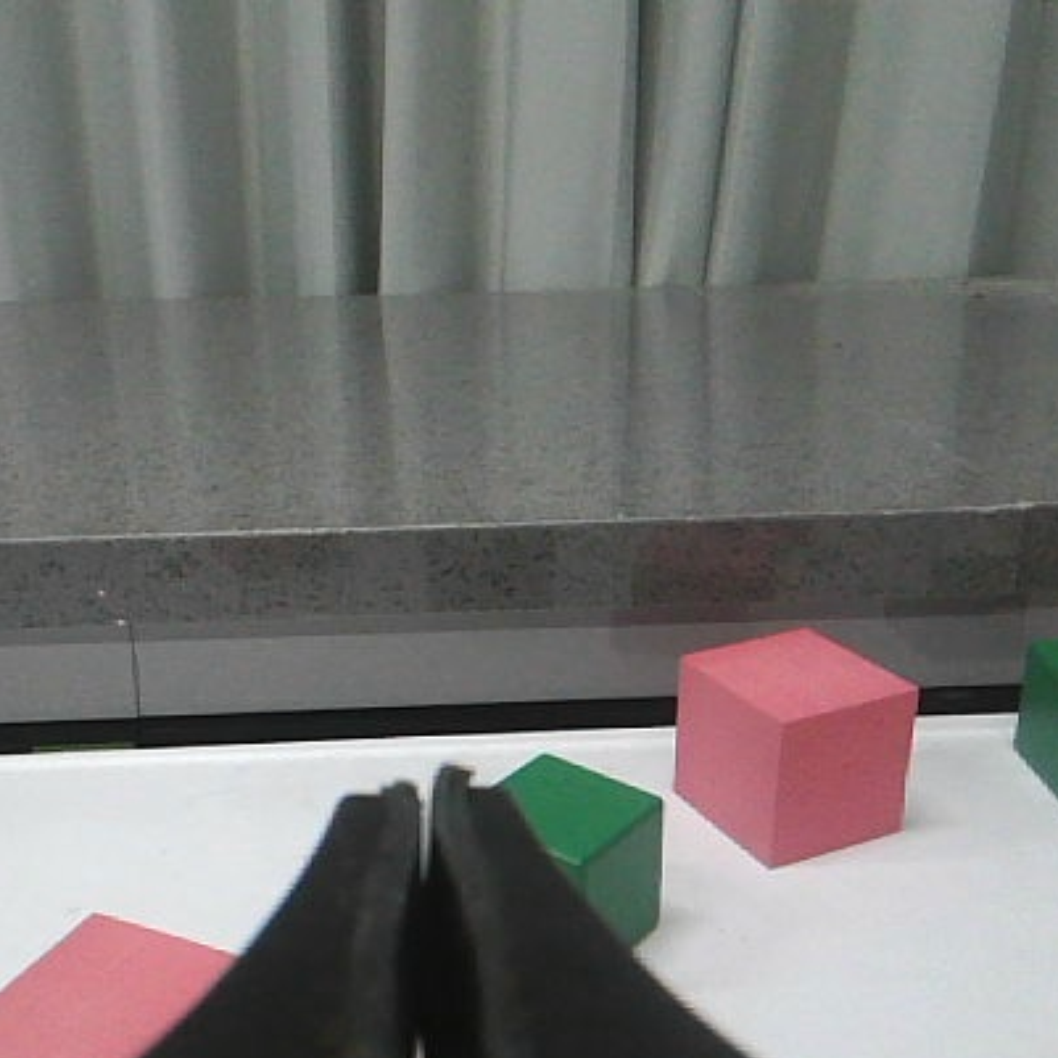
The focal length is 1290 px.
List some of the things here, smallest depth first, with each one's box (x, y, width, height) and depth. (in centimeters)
1. green cube: [501, 755, 161, 190], 39.9 cm
2. red cube: [675, 628, 243, 237], 44.8 cm

